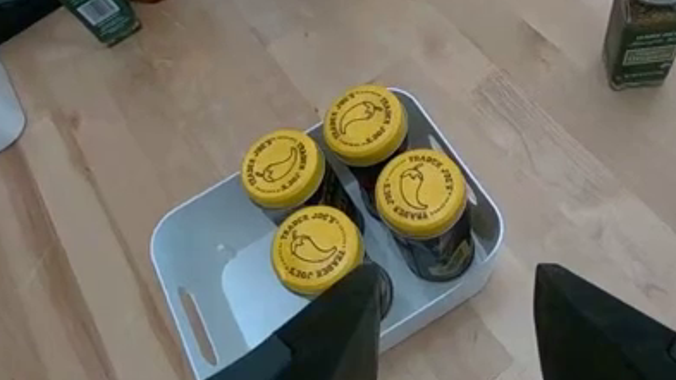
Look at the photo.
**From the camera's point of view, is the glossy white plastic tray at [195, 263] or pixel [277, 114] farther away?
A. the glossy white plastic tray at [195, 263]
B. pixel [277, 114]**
B

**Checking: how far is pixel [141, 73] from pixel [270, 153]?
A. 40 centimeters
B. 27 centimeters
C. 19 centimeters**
B

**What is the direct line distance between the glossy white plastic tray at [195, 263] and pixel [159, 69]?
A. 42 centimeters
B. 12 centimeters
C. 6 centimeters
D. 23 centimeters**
D

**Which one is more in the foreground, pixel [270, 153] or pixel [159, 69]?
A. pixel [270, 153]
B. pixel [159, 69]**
A

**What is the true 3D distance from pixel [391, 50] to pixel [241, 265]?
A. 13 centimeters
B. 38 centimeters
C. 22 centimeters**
C

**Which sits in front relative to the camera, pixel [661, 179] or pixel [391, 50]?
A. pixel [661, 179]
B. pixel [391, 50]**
A

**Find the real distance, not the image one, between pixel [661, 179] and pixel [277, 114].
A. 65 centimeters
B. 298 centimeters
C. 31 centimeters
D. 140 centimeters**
C

